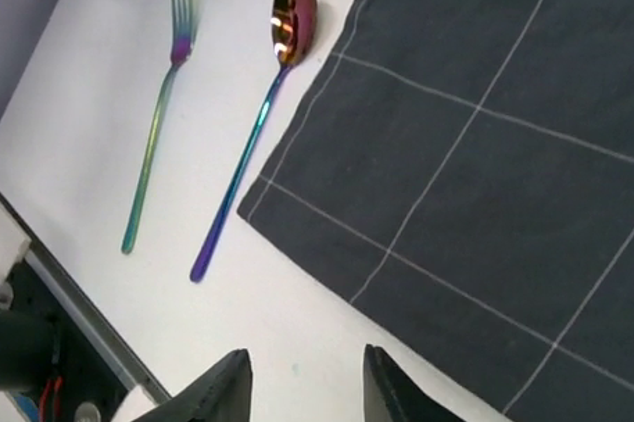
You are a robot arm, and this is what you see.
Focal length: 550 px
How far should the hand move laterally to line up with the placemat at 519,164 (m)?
Right: 0.100 meters
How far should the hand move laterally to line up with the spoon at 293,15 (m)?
Left: 0.014 meters
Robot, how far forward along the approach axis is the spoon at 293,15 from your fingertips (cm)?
26.8 centimeters
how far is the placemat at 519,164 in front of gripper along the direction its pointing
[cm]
13.6 centimeters
